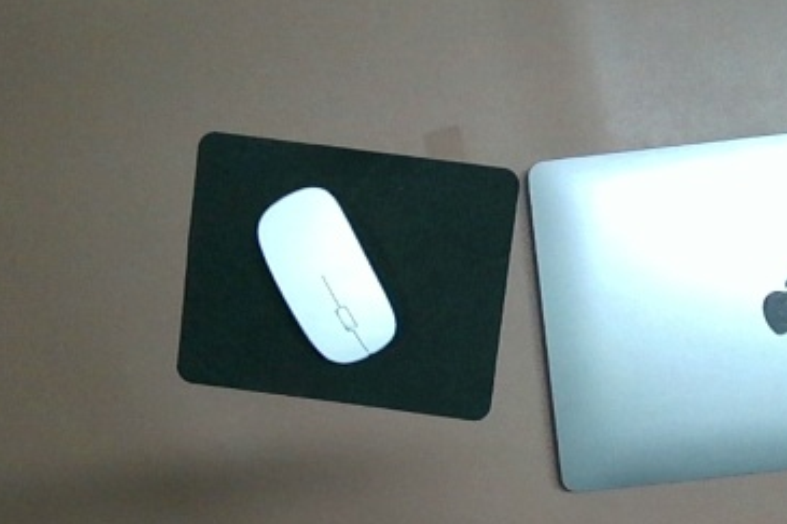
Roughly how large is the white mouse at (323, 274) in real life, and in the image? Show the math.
Physical size ≈ 11.0 cm
Edges: (283, 197), (365, 356)
Size in the image = √((365 - 283)² + (356 - 197)²) = 179 px
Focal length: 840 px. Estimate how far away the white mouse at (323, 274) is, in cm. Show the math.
Depth = focal length · physical size / size in the image = 840 · 11.0 / 179 = 51.6 cm
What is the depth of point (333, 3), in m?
0.520
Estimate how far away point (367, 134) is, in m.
0.527
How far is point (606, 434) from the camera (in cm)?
53.7
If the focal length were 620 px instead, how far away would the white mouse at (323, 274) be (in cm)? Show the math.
Depth = focal length · physical size / size in the image = 620 · 11.0 / 179 = 38.1 cm
